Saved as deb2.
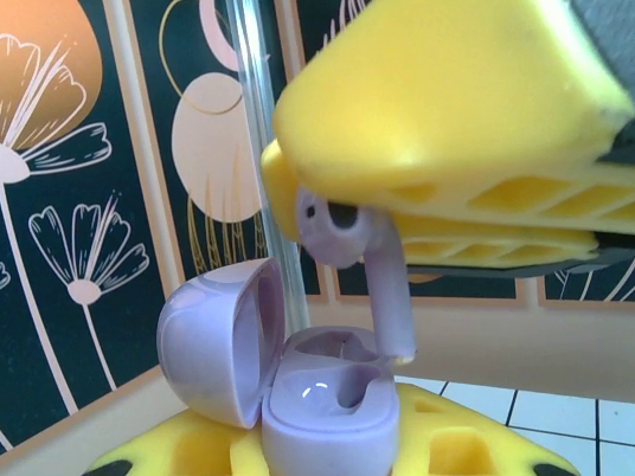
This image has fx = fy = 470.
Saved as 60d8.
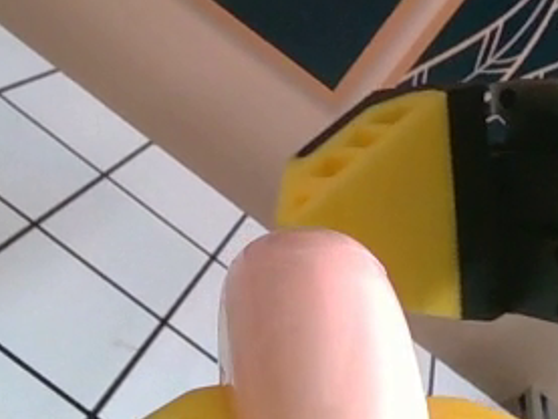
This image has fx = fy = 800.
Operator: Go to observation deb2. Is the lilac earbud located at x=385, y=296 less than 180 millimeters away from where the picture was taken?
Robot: yes
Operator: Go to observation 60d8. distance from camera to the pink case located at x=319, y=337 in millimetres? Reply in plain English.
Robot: 81 millimeters.
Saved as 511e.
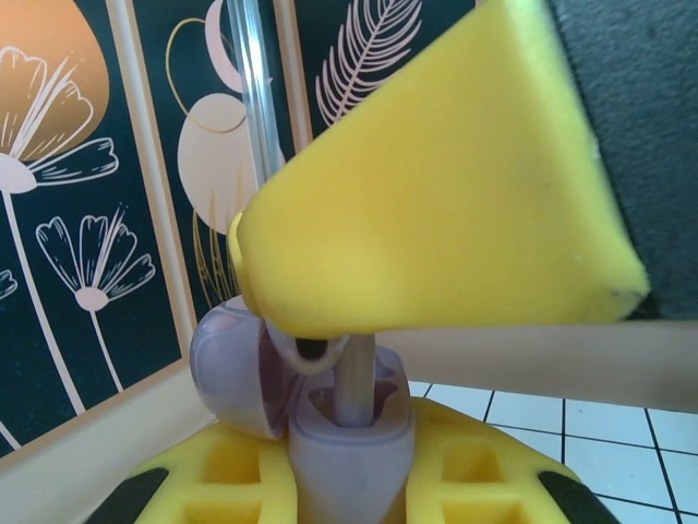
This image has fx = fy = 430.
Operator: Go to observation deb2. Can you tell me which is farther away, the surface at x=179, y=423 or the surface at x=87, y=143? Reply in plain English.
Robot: Probably the surface at x=87, y=143.
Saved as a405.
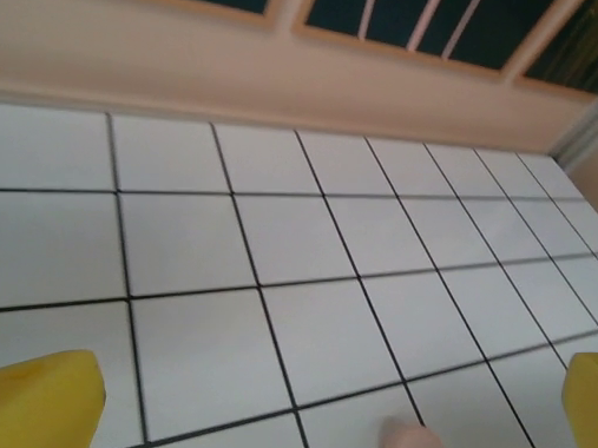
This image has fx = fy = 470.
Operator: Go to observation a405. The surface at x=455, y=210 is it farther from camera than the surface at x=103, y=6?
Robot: yes
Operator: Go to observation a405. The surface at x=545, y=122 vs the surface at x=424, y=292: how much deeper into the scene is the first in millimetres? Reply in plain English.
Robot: My estimate is 283 millimeters.
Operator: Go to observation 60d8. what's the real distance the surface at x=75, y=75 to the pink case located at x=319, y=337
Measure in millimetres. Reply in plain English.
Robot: Estimated: 715 millimeters.
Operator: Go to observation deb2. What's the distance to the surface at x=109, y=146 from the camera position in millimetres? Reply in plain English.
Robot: It's 610 millimeters away.
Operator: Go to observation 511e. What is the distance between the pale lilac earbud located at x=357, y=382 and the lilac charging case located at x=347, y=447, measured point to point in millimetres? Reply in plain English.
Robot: Approximately 10 millimeters.
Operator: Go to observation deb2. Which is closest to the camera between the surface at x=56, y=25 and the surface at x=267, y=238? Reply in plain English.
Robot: The surface at x=56, y=25 is nearer.
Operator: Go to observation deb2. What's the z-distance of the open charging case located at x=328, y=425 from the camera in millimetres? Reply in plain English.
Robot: Maybe 69 millimeters.
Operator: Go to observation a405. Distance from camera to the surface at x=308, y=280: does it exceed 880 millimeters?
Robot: no
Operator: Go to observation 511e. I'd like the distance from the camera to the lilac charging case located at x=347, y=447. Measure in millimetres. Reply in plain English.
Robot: Close to 71 millimeters.
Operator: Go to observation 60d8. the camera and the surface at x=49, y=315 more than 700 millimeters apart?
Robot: no
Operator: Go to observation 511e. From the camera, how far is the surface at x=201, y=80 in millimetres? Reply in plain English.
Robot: It's roughly 720 millimeters from the lens.
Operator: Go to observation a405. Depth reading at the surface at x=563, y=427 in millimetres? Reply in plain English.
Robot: Maybe 411 millimeters.
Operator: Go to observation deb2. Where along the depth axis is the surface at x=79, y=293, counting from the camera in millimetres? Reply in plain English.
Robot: Depth: 567 millimeters.
